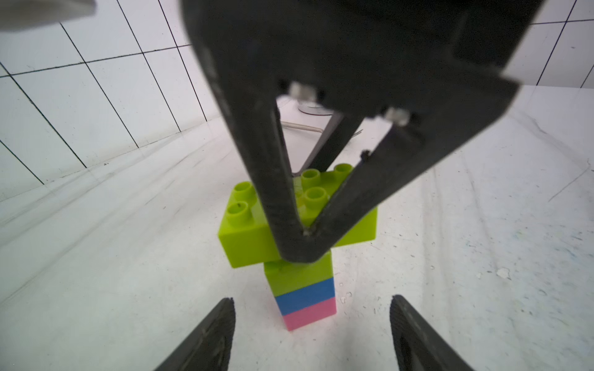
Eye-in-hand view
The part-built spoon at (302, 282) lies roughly 0.009 meters from the fingertips.
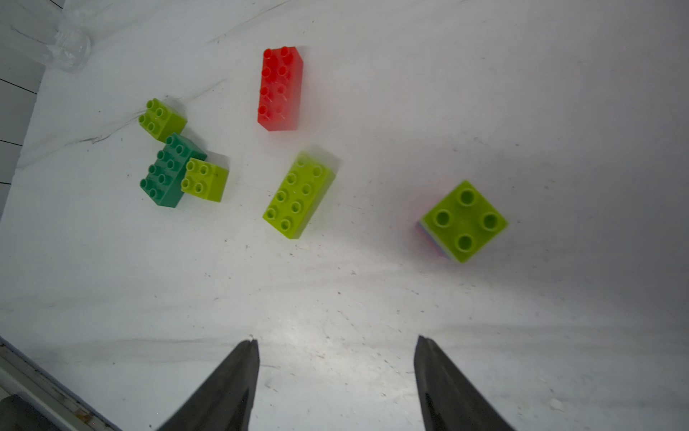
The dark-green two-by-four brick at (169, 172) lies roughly 0.235 meters from the fingertips.
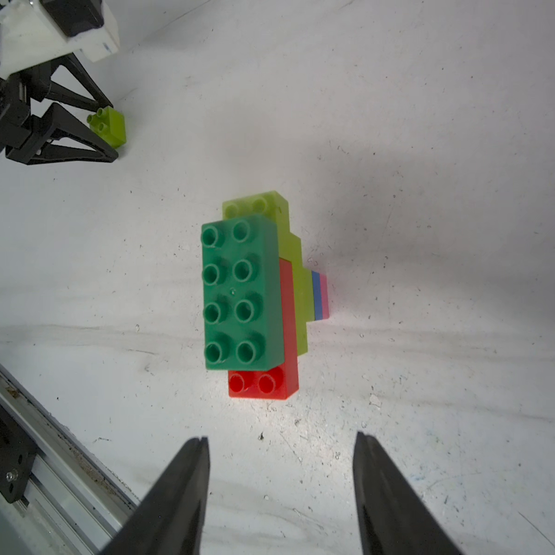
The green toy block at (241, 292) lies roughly 0.064 meters from the fingertips.
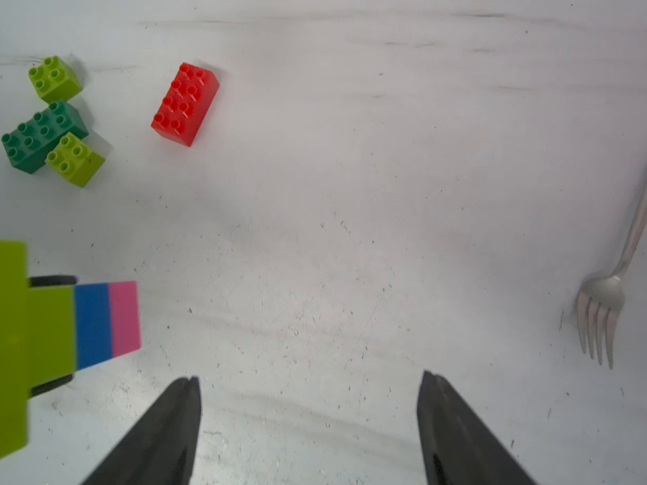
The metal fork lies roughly 0.305 meters from the fingertips.
